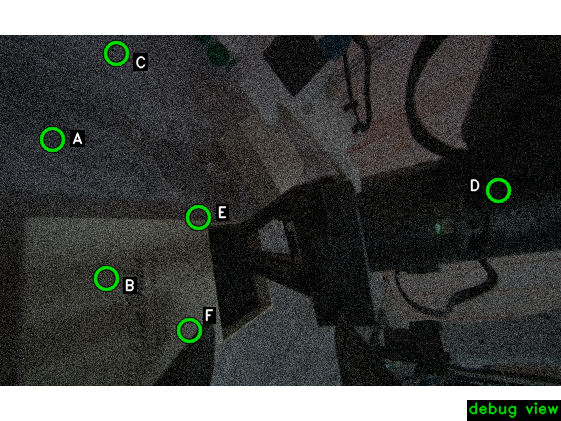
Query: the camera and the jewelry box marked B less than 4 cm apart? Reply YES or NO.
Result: NO
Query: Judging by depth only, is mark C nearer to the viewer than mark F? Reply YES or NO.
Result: NO
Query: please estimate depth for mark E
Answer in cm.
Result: 17.0
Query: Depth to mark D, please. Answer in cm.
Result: 7.9
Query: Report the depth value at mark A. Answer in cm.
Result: 11.1
